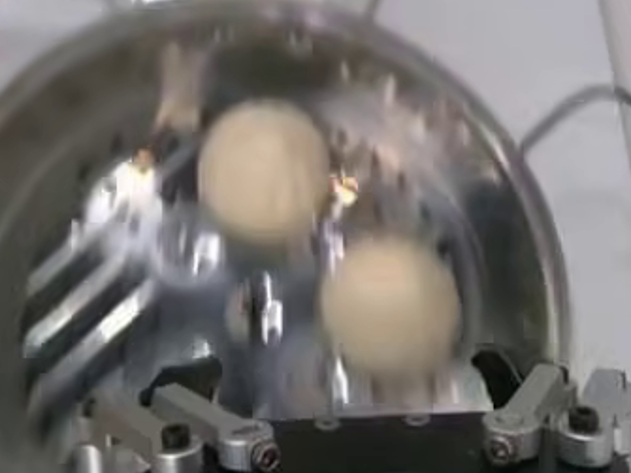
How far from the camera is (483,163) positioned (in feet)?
1.071

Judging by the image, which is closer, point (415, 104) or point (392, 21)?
point (415, 104)

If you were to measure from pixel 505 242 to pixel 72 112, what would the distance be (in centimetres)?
23.8

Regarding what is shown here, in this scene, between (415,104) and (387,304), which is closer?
(387,304)

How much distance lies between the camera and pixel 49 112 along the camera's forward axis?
1.016 feet

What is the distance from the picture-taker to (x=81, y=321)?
1.060ft

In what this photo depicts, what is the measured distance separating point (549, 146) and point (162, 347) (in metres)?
0.417

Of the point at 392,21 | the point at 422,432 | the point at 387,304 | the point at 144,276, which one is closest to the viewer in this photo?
the point at 422,432

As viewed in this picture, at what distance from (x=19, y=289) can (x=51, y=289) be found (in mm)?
15

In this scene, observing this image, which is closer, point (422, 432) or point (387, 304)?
point (422, 432)

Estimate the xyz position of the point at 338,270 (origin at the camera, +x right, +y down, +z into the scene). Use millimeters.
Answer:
(12, 17, 318)

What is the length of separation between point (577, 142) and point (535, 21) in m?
0.133

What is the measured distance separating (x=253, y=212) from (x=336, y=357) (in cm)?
8.8

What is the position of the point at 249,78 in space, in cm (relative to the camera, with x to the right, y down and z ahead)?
(-3.8, -9.1, 35.7)

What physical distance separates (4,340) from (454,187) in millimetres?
247

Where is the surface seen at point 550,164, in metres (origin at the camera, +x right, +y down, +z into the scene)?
(0.219, -0.066, 0.573)

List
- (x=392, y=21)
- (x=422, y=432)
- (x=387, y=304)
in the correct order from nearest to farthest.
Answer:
1. (x=422, y=432)
2. (x=387, y=304)
3. (x=392, y=21)

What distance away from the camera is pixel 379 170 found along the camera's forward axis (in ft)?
1.173

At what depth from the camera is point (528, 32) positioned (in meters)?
0.611

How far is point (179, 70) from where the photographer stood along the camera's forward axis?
0.345 m

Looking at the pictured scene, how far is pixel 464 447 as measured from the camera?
0.153 meters

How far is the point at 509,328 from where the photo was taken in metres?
0.313

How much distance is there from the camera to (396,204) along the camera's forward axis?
1.160 ft
